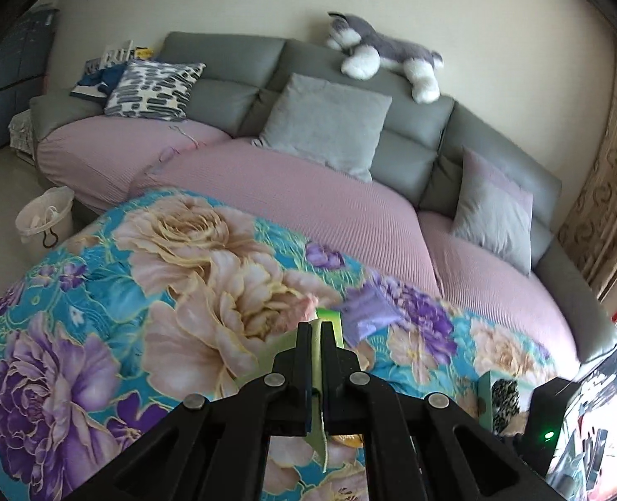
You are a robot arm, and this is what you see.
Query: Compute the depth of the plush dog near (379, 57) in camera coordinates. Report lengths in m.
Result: 0.835 m
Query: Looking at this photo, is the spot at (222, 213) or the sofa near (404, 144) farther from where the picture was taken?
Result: The sofa near (404, 144)
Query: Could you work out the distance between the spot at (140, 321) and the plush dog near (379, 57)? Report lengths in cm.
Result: 119.3 cm
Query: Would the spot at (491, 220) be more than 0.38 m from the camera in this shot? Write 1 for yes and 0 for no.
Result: 1
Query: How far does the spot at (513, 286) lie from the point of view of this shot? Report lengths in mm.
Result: 591 mm
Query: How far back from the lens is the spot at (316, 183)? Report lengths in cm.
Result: 64.7 cm
